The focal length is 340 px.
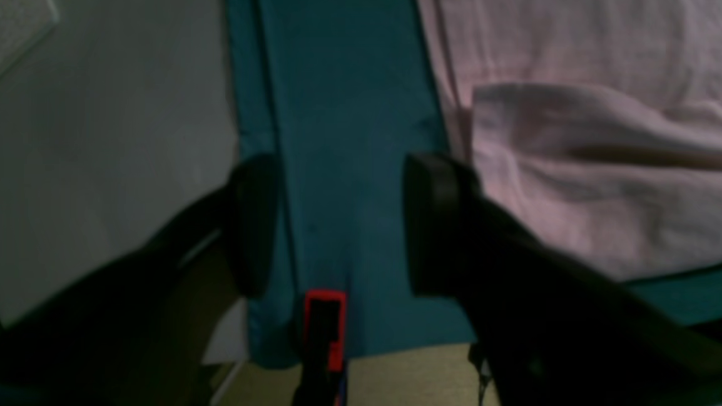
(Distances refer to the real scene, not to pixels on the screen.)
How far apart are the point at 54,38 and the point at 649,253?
18.34 inches

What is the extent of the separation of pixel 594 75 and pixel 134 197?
0.342 meters

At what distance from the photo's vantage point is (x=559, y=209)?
219mm

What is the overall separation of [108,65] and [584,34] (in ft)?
1.156

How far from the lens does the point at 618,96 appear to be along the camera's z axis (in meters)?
0.206

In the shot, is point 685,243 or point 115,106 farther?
point 115,106

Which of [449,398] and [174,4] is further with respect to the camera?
[449,398]

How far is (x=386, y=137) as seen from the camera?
24.0cm

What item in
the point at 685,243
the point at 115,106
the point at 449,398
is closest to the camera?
the point at 685,243

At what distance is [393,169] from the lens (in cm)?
23.9

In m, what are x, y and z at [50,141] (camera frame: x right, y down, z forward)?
(-0.260, -0.051, 0.275)

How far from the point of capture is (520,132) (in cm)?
22.3

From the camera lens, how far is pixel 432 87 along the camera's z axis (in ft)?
0.775

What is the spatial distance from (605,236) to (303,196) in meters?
0.195

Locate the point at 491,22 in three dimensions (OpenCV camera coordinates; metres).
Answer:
(0.087, -0.121, 0.231)

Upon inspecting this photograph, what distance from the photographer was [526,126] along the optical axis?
0.720ft

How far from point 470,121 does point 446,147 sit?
0.077 feet

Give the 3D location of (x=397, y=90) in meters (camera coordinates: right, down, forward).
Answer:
(0.025, -0.079, 0.239)

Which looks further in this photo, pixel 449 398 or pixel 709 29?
pixel 449 398

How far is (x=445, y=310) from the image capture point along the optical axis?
233 mm

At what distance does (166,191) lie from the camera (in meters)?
0.261

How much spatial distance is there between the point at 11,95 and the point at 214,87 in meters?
0.190

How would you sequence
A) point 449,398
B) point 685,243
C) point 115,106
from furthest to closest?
point 449,398 → point 115,106 → point 685,243
